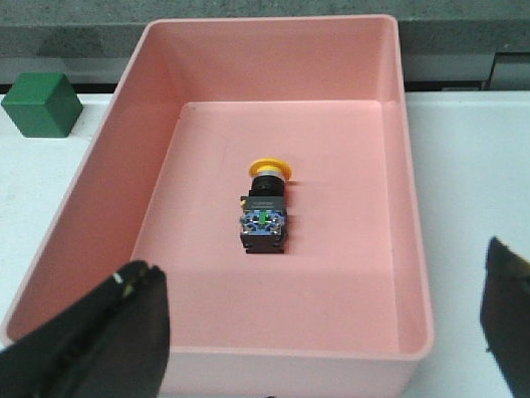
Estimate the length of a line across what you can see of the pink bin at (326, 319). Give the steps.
Real size ≈ 23.5 cm
Opposite edges: (60, 207), (417, 207)
Apparent size = 417 − 60 = 357 px
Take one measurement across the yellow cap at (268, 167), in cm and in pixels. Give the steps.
Real size ≈ 3.7 cm
Opposite edges: (250, 165), (291, 170)
Apparent size = √((291 − 250)² + (170 − 165)²) = 41 px
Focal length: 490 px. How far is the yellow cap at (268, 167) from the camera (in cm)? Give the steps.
Depth = focal length × real size ÷ apparent size = 490 × 3.7 ÷ 41 = 44.2 cm
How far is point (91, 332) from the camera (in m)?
0.09
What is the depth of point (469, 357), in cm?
35.2
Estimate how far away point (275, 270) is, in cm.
40.3
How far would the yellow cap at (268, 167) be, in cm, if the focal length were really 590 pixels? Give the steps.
Depth = focal length × real size ÷ apparent size = 590 × 3.7 ÷ 41 = 53.2 cm
